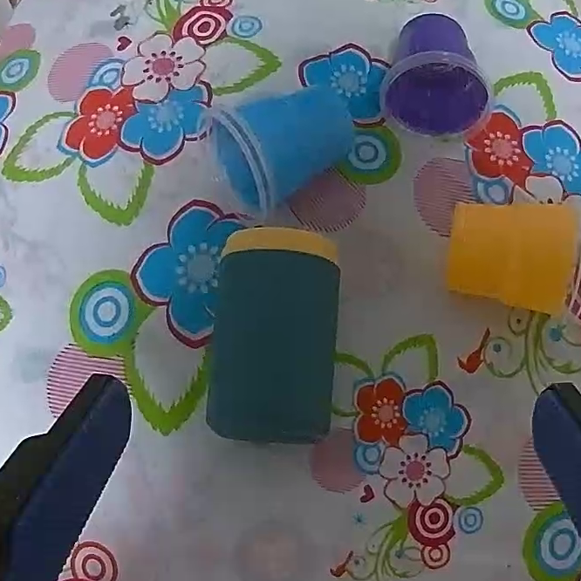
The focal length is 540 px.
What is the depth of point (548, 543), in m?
0.267
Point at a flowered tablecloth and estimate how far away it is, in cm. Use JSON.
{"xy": [290, 575], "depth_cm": 25.8}
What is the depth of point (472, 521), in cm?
27.5
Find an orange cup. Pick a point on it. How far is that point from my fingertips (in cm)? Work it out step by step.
Where the fingertips would meet: pixel (328, 371), depth ≈ 13.1 cm
Orange cup: pixel (513, 256), depth ≈ 28.9 cm
Forward = object depth − fingertip depth = 28.9 − 13.1 = 15.8 cm
Right of the fingertips ≈ 10.4 cm
Down from the fingertips ≈ -2.1 cm
Total distance = √(forward² + right² + down²) = √(15.8² + 10.4² + (-2.1)²) = 19.0 cm
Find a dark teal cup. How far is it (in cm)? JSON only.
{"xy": [273, 339], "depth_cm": 26.6}
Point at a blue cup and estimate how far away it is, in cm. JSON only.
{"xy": [282, 147], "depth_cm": 31.0}
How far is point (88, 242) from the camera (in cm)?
34.2
